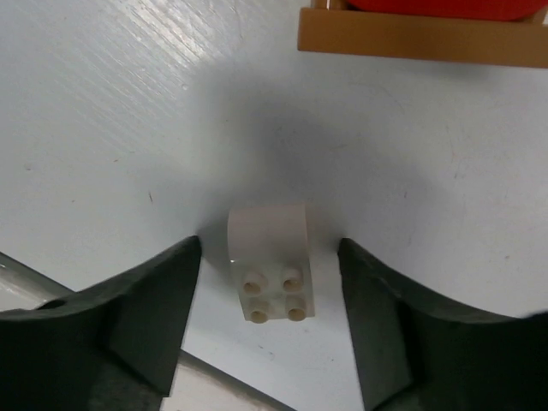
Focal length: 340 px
Which is farther from the spot the photo was taken from, the white lego brick at pixel (272,261) or the surface at (434,391)?
My answer is the white lego brick at pixel (272,261).
What's the camera depth reading for the surface at (363,182)?
Somewhere near 13.4 cm.
Is the surface at (56,259) more remote from the camera than the surface at (316,130)?
yes
Figure out whether the surface at (354,379) or the surface at (199,220) is nearer the camera.
That's the surface at (199,220).
Is the surface at (108,390) less than 10 cm away from where the picture was taken?
yes
how far is it the surface at (354,379) to the white lego brick at pixel (272,261)
Somewhere around 11.6 cm.
